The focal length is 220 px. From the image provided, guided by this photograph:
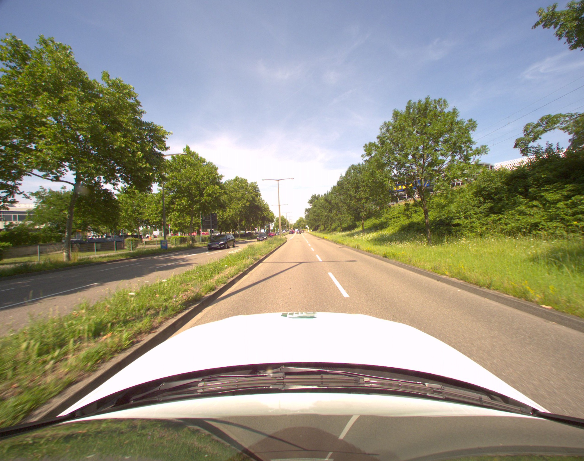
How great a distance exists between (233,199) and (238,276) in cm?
4563

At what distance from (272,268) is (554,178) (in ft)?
54.6

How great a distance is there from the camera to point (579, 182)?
1169cm

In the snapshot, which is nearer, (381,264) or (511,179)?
(381,264)

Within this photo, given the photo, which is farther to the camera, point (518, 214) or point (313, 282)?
point (518, 214)

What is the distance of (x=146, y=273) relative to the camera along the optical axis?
9.02 meters

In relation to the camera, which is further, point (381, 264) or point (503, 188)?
point (503, 188)

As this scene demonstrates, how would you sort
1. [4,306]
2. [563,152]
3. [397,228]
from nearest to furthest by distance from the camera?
[4,306] < [563,152] < [397,228]

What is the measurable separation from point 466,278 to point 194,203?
91.1 ft

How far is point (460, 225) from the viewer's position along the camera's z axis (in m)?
16.1

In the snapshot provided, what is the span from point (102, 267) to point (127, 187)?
7106 millimetres

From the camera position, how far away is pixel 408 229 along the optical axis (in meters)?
21.5

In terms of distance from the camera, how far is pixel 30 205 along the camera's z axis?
203 ft

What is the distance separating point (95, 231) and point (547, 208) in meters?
44.3

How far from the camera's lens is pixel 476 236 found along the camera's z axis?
1277cm

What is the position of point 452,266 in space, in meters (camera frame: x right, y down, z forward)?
(4.83, 1.15, 6.77)

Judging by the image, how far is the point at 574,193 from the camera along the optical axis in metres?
10.4

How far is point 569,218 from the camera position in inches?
370

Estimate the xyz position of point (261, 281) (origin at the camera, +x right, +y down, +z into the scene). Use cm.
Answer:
(-108, 161, 682)

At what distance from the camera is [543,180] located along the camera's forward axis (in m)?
13.3

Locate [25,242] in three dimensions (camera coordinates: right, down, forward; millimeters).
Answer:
(-39813, 1953, 32100)

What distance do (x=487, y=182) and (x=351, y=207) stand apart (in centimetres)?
1382

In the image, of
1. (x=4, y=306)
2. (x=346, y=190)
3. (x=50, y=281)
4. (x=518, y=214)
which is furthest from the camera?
(x=346, y=190)
